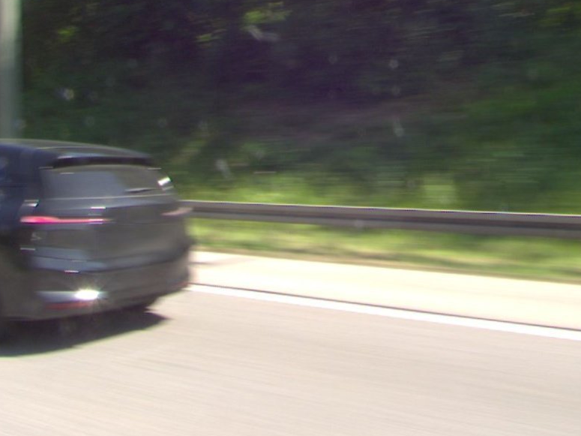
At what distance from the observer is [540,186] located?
13.7 metres

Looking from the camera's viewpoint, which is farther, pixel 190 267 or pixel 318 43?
pixel 318 43

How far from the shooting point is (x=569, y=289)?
8.72 m

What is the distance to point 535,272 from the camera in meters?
9.61

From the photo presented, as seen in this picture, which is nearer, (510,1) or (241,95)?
(510,1)

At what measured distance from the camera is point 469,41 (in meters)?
19.6

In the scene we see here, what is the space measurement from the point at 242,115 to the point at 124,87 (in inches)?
229

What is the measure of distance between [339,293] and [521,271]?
8.95 ft

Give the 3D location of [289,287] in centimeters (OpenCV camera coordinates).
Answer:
(1, 80, 902)

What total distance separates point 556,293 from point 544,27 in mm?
12992

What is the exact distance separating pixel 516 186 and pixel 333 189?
399 cm

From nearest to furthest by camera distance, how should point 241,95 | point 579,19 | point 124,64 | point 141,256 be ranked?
point 141,256 → point 579,19 → point 241,95 → point 124,64

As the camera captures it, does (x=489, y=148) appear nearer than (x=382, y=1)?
Yes

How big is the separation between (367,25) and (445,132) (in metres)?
4.74

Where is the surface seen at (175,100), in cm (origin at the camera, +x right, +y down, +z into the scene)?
(-363, -361, 2340)

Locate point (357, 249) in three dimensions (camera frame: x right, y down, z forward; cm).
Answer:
(107, 47, 1166)

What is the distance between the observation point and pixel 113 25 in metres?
27.0

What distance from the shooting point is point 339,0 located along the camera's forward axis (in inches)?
855

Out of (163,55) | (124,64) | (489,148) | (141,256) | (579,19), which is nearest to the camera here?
(141,256)

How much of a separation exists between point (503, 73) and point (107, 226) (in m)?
15.0

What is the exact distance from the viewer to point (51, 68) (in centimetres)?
2973

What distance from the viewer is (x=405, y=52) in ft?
63.6

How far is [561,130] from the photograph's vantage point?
49.2 ft
